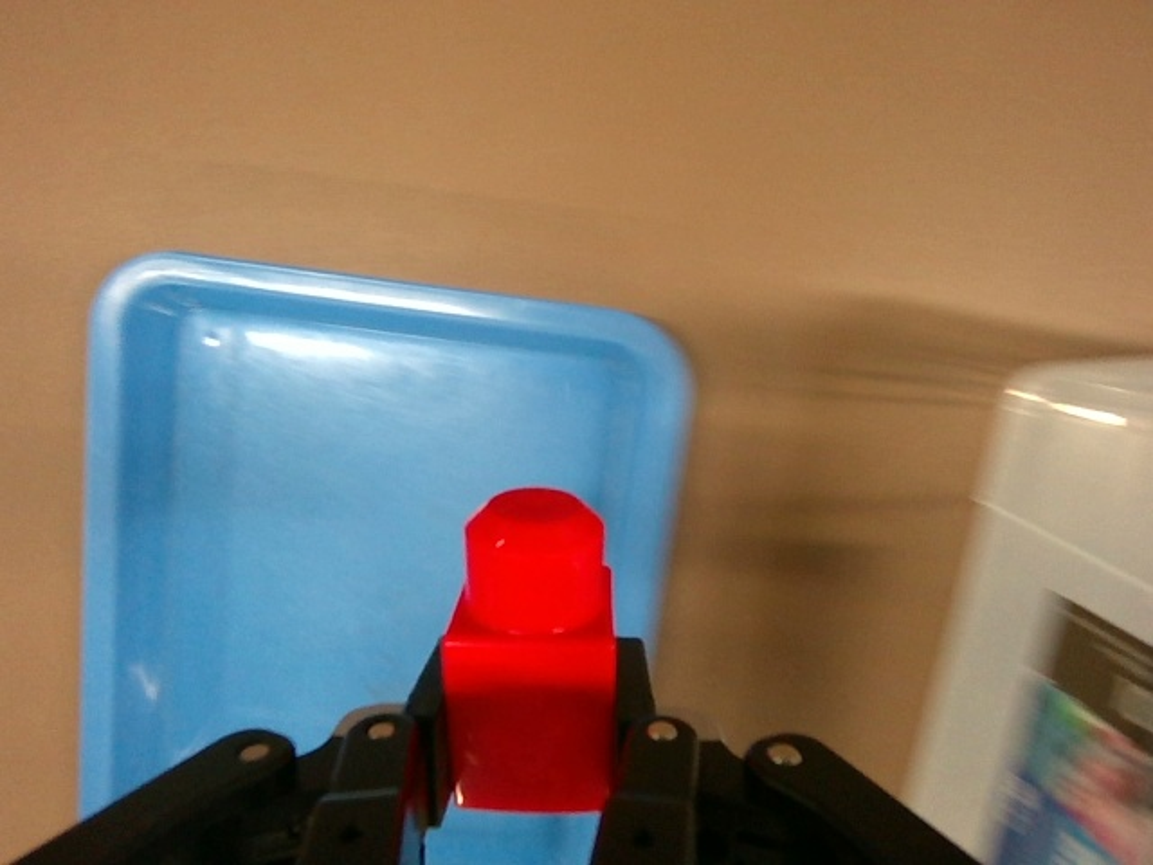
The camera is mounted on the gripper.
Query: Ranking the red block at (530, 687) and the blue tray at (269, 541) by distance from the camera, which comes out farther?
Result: blue tray
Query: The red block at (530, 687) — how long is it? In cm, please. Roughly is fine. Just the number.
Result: 6
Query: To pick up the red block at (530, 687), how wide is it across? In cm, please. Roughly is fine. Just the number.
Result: 3
